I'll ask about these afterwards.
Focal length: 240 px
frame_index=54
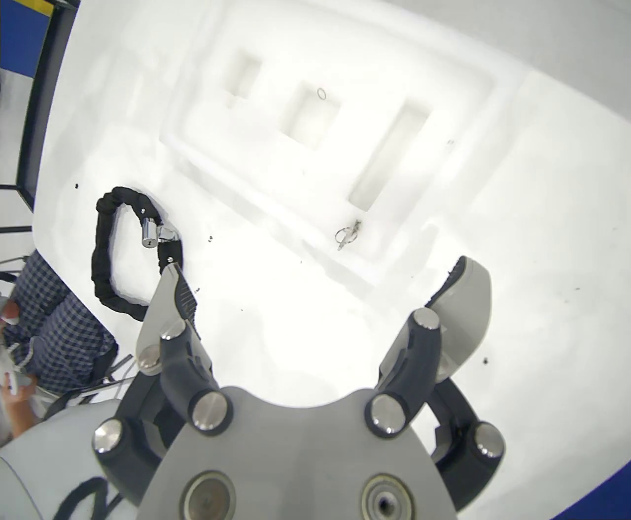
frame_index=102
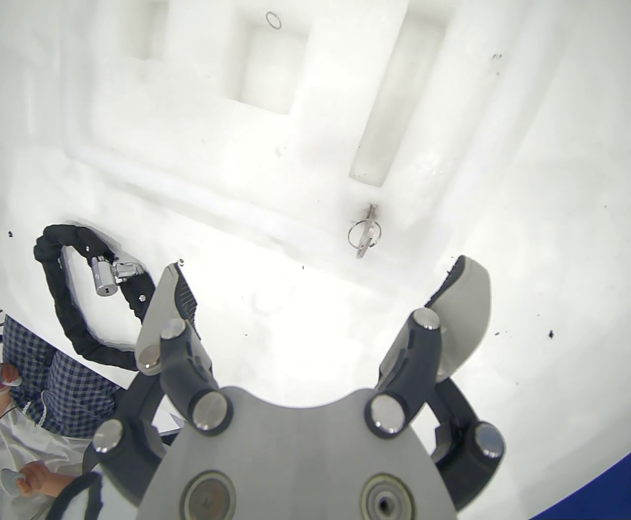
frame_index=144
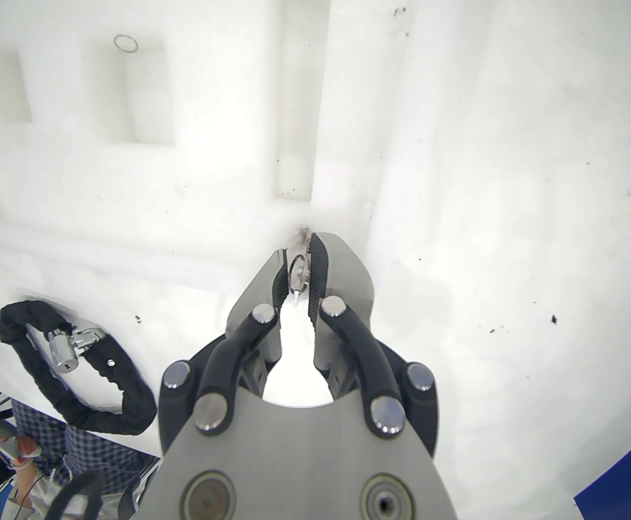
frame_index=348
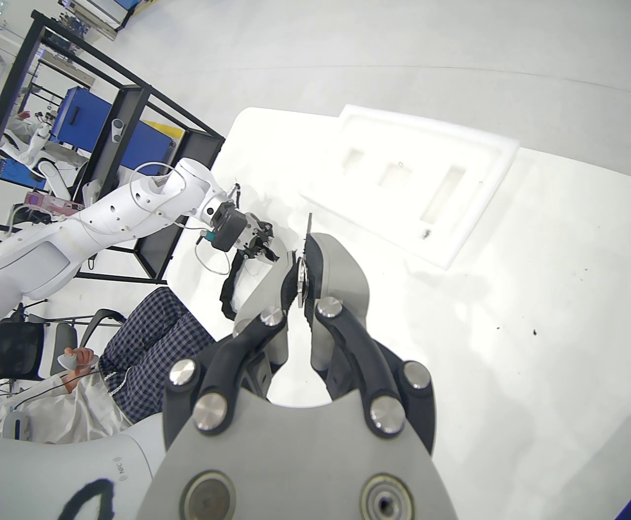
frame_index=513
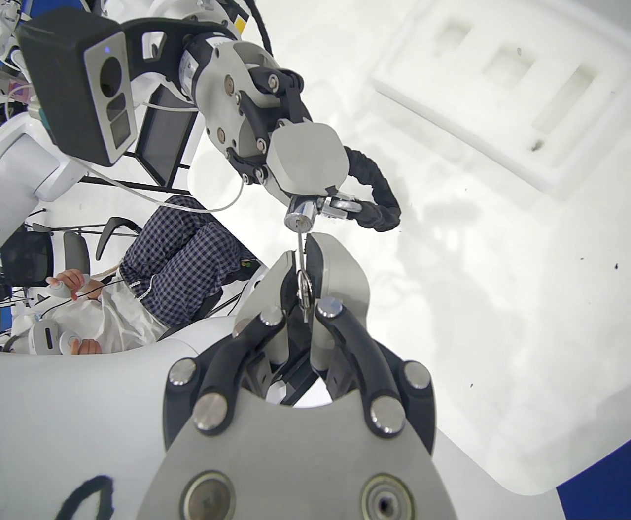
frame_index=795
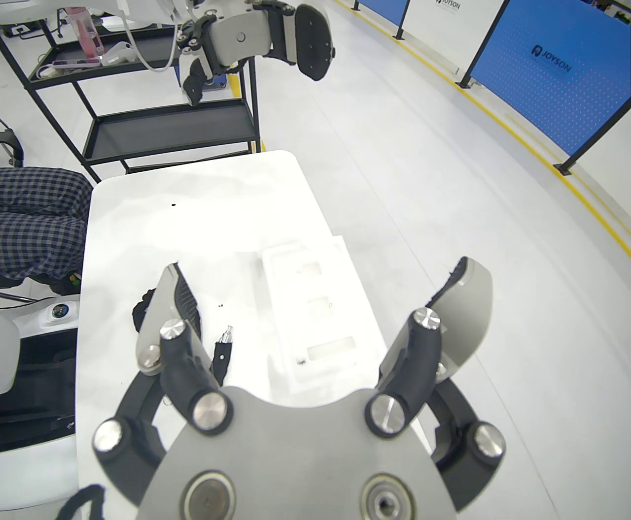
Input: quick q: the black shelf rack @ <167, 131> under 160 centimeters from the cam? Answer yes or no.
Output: Yes.
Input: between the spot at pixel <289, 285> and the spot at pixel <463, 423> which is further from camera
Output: The spot at pixel <289, 285>.
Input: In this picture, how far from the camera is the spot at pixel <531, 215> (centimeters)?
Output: 156 centimeters.
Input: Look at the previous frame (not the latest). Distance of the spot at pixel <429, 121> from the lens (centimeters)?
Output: 37 centimeters.
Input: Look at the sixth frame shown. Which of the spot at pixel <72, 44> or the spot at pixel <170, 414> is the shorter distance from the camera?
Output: The spot at pixel <170, 414>.
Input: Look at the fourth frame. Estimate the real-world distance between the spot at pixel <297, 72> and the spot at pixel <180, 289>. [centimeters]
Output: 146 centimeters.
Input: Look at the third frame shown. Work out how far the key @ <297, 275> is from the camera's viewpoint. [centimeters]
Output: 12 centimeters.
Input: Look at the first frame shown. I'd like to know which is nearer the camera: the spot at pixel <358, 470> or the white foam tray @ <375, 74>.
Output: The spot at pixel <358, 470>.
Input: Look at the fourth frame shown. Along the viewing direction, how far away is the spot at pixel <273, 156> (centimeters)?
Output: 59 centimeters.
